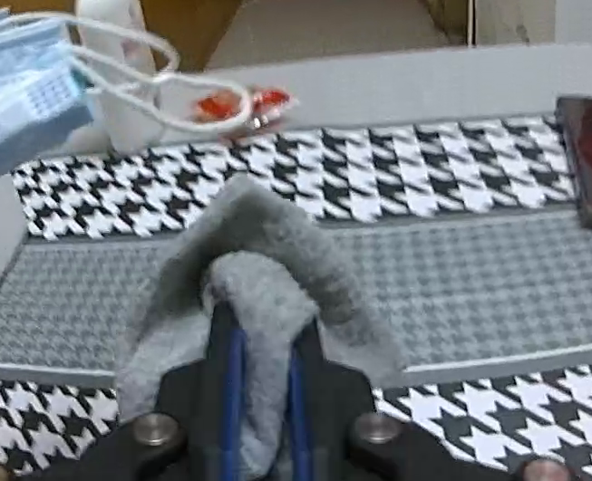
I need to know which of the point at x=366, y=43 and the point at x=440, y=460 is farther from the camera.
point at x=366, y=43
Depth reading at the point at x=580, y=254 (inches)? A rough figure will do. Leave out the unit.
11
does the point at x=580, y=123 sit closer to the lens than the point at x=542, y=326 does
No
From the camera's viewpoint, is the point at x=361, y=5 closer in than the point at x=534, y=175?
No
